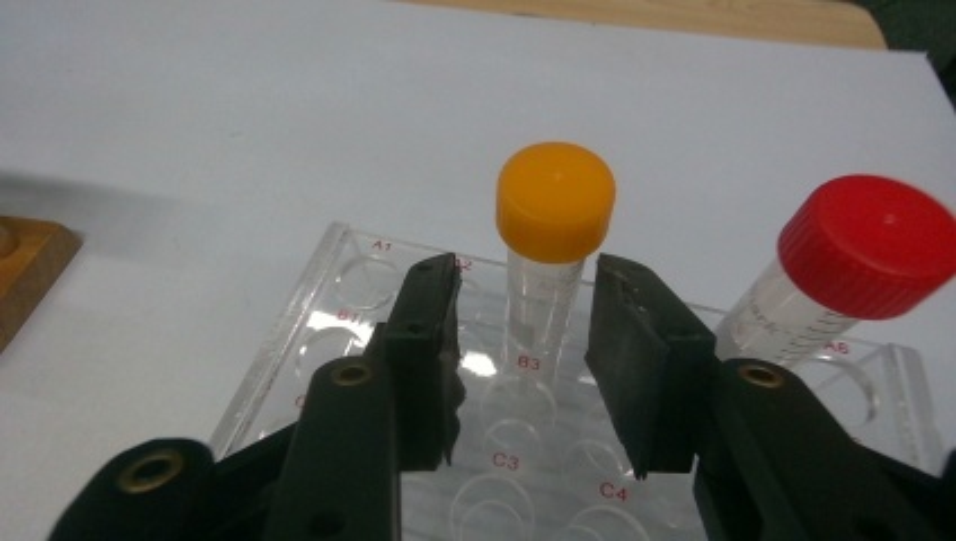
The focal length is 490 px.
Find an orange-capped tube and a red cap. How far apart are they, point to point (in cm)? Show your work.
Orange-capped tube: at (555, 181), depth ~ 8.5 cm
Red cap: at (866, 237), depth ~ 6.9 cm
Offset across the image ~ 4.3 cm
Depth offset = 8.5 - 6.9 = 1.6 cm
Straight-line distance = sqrt(offset across the image**2 + depth offset**2) = sqrt(4.3**2 + 1.6**2) = 4.6 cm
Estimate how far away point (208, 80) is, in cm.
30.0
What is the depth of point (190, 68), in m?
0.31
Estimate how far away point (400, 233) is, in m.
0.23
